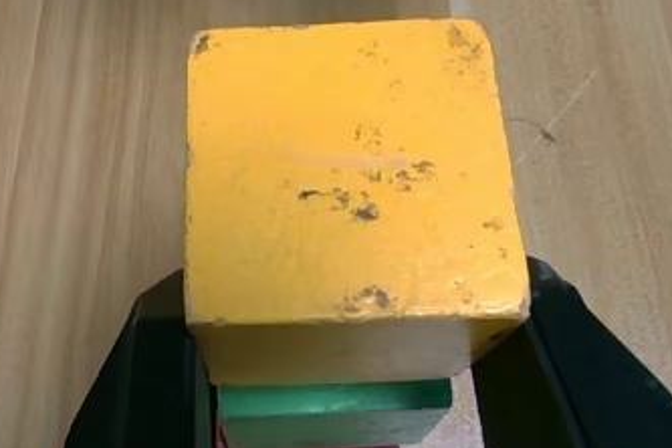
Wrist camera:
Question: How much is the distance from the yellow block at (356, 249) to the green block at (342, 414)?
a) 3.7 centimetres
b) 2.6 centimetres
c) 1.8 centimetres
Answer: a) 3.7 centimetres

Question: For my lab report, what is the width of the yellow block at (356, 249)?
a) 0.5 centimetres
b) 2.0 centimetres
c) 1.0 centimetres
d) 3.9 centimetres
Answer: d) 3.9 centimetres

